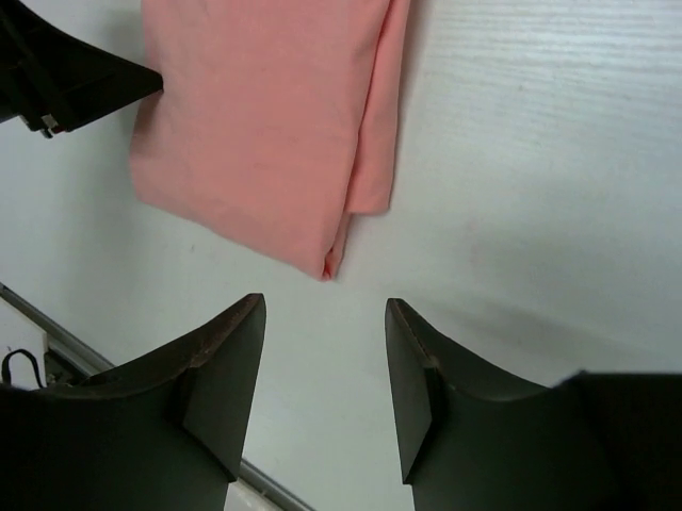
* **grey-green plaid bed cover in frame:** No.
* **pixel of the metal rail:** (72, 346)
